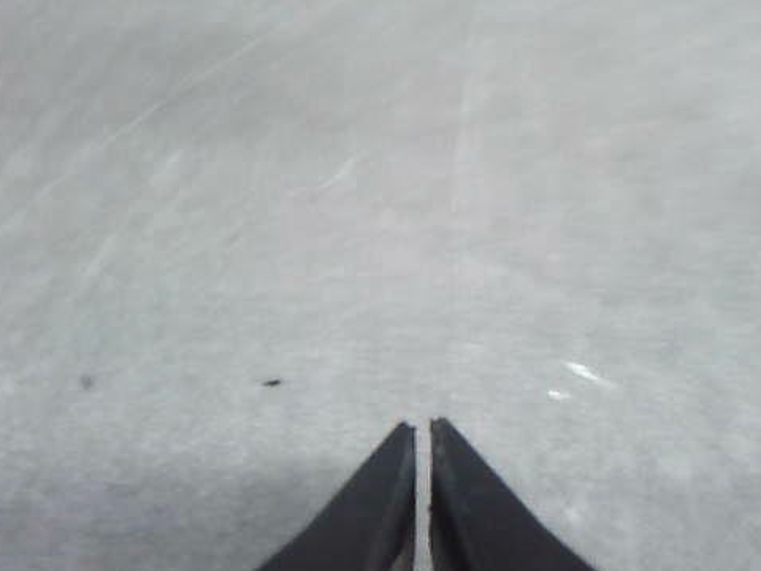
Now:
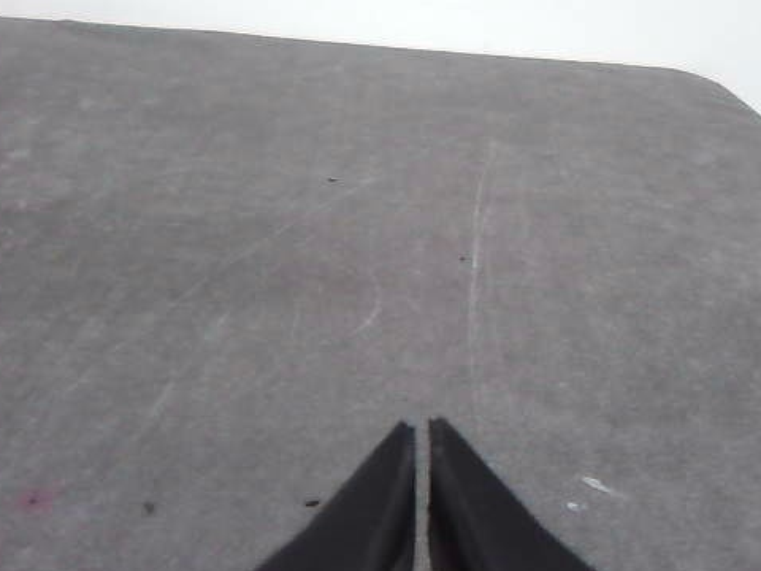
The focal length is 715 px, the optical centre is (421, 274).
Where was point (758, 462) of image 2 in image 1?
[755, 352]
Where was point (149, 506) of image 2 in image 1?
[87, 380]
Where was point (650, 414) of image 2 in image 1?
[647, 294]
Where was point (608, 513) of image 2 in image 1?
[592, 403]
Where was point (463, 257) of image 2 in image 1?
[453, 98]
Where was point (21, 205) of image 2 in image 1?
out of view
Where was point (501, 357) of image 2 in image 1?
[490, 221]
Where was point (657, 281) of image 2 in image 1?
[668, 138]
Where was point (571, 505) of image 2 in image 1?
[553, 393]
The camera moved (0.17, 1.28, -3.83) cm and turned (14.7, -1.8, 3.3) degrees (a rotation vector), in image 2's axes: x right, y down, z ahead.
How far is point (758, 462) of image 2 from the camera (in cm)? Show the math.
In image 1: (755, 352)
Lens distortion: small
Corrected for the turn = (755, 352) rotated by (-14.7, 1.8, -3.3) degrees = (814, 528)
Shift in y = 528 - 462 = 66 px
Pixels from centre = 528 - 274 = 254 px
Depth = (focal length · move down - pixels from centre · move ahead) / shift = (715 · 1.28 - 254 · (-3.83)) / 66 = (915.2 - (-972.82)) / 66 = 1888.02 / 66 = 28.6 cm
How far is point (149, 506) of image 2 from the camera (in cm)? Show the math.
In image 1: (87, 380)
Lens distortion: small
Corrected for the turn = (87, 380) rotated by (-14.7, 1.8, -3.3) degrees = (102, 597)
Shift in y = 597 - 506 = 91 px
Pixels from centre = 597 - 274 = 323 px
Depth = (focal length · move down - pixels from centre · move ahead) / shift = (715 · 1.28 - 323 · (-3.83)) / 91 = (915.2 - (-1237.09)) / 91 = 2152.29 / 91 = 23.7 cm
